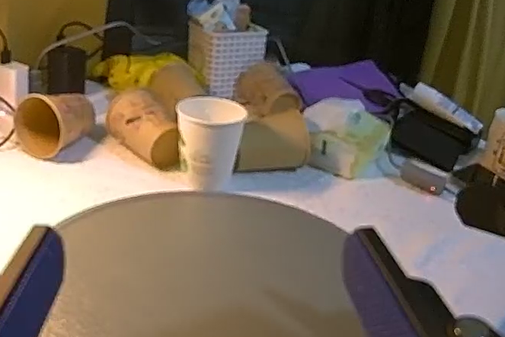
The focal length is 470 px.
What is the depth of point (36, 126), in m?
0.521
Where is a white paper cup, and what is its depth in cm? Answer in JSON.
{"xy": [209, 126], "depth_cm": 44.2}
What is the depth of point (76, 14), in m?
0.617
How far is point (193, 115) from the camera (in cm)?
48.0
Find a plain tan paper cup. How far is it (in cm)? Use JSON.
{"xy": [263, 88], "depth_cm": 65.8}
